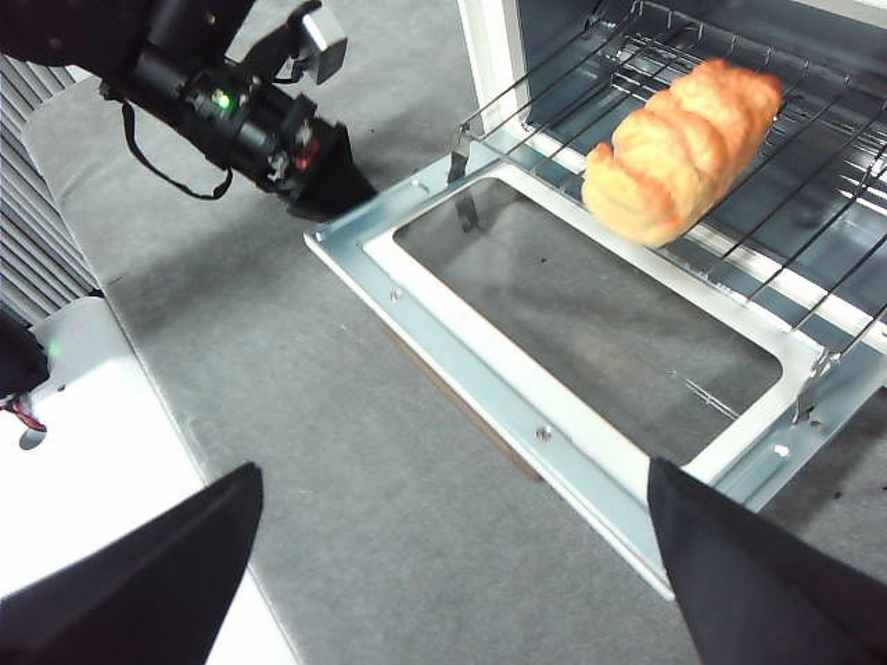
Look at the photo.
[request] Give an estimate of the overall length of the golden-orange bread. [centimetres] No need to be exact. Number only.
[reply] 11
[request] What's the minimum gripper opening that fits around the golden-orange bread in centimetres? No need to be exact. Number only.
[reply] 6
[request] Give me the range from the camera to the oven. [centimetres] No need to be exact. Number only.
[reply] 36
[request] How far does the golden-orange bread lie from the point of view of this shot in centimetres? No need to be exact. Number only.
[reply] 29
